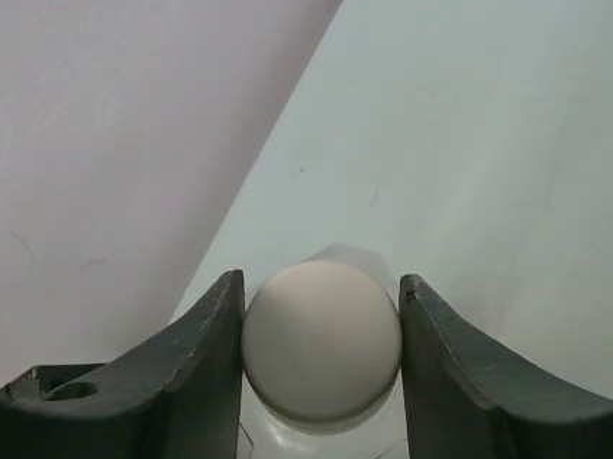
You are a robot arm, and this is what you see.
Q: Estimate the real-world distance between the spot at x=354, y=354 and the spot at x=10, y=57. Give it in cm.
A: about 67.6 cm
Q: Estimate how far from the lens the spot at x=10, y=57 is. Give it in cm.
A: about 66.0 cm
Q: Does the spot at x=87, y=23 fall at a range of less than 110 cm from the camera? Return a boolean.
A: true
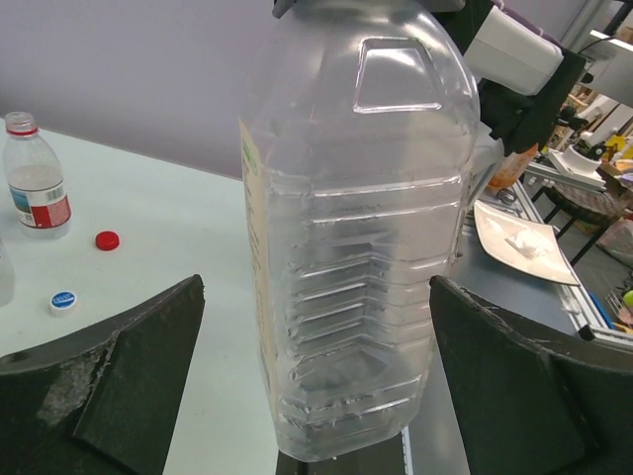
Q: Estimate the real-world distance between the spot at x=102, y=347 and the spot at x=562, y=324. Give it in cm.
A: about 83.8 cm
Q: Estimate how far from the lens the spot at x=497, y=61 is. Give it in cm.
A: about 38.5 cm
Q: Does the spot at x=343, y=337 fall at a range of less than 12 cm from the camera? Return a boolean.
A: false
